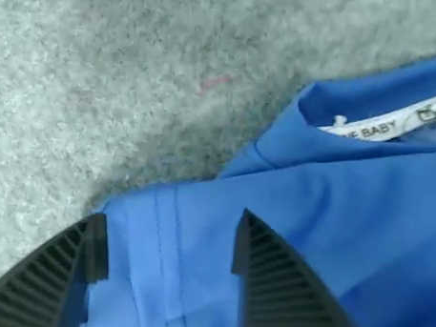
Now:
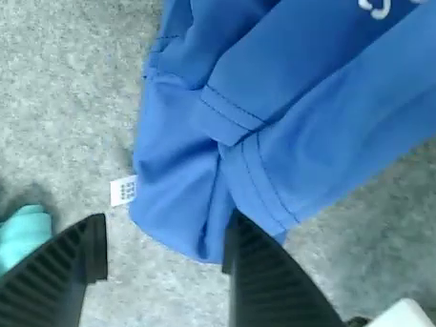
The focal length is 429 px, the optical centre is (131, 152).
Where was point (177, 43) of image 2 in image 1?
moved
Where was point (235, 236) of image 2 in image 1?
on the gripper
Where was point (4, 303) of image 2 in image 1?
on the gripper
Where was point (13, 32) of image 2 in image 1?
out of view
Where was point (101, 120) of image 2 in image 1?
hidden
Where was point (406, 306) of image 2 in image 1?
out of view
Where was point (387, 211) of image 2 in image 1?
out of view
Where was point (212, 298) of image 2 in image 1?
out of view
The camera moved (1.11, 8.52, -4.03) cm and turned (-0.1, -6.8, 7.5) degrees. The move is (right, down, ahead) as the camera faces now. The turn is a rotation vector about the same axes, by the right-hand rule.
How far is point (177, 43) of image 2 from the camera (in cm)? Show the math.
Match in image 1: it moved, so can't triangulate
Depth by eye ≈ 20.0 cm
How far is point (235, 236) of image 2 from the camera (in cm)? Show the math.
Match in image 1: it moves with the camera, so can't triangulate
Depth by eye ≈ 11.9 cm
